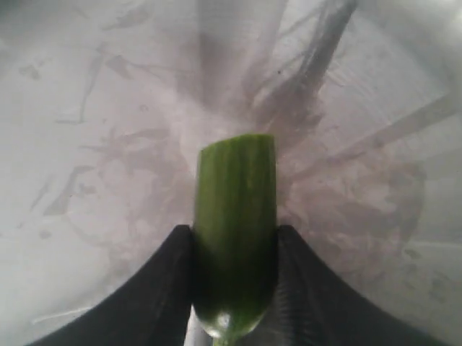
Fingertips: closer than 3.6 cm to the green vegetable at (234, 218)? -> Yes
